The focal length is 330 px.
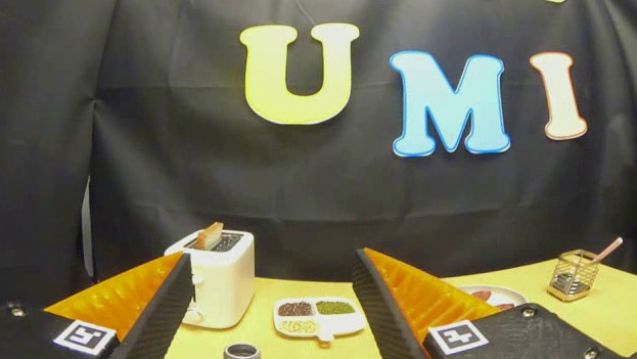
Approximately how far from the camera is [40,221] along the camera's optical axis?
2.014ft

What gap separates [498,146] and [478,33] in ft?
1.220

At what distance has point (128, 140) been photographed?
0.784m

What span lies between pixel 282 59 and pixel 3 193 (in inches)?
31.29

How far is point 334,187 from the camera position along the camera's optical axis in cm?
77.6

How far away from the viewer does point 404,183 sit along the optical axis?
0.774 meters

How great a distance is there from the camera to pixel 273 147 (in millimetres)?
780

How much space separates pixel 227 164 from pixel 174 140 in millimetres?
158

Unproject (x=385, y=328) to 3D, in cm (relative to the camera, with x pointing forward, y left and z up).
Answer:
(11.3, -2.6, -6.5)

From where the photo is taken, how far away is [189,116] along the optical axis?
2.564 ft

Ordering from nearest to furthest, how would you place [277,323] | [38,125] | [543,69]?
[277,323], [38,125], [543,69]

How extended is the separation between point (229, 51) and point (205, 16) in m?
0.166

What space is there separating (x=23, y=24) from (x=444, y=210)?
118.3 centimetres

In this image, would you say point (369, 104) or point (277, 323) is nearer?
point (277, 323)

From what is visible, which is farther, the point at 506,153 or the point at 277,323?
the point at 506,153

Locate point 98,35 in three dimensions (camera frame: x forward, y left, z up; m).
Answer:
(0.765, 0.665, 0.479)

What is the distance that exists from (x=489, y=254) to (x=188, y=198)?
0.774 m

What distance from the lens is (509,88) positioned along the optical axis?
2.557 feet

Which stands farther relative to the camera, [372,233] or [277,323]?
[372,233]

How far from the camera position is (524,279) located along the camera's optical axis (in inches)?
25.10

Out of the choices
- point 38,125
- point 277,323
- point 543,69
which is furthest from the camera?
point 543,69

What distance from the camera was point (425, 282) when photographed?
0.129 m

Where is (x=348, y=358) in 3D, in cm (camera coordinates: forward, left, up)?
(41.7, -5.1, -29.8)
